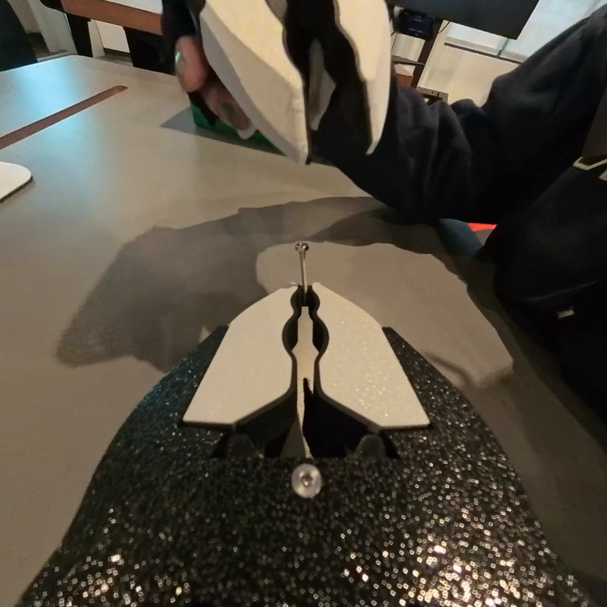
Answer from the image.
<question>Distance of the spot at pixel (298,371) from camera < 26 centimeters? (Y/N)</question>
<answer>Y</answer>
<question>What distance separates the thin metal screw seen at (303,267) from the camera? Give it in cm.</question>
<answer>13.4</answer>
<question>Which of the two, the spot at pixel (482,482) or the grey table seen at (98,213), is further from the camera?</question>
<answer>grey table seen at (98,213)</answer>
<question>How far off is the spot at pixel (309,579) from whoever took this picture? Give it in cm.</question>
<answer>3.9</answer>
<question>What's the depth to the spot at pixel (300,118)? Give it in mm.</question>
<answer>90</answer>
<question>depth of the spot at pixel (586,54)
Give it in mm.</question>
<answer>204</answer>
